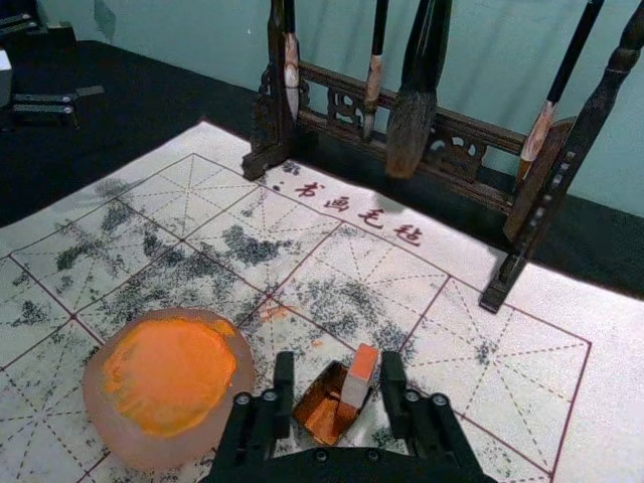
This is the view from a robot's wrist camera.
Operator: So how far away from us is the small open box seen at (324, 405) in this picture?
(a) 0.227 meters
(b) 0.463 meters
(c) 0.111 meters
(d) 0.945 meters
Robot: a
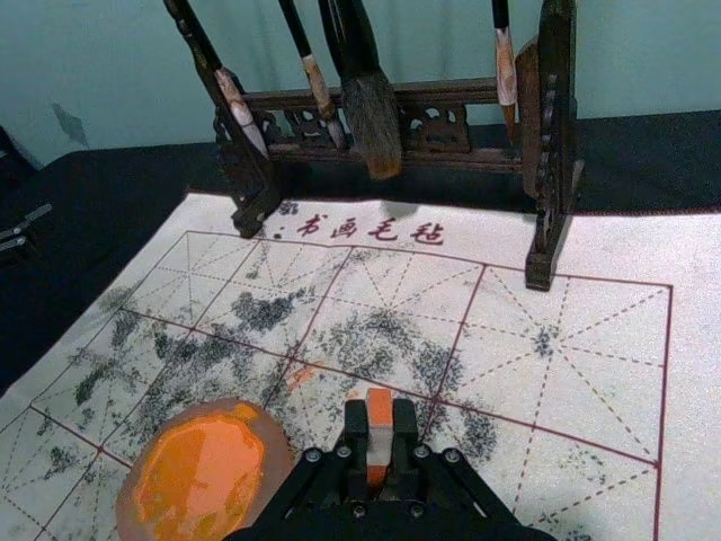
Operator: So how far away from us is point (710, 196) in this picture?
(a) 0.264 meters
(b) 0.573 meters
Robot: a
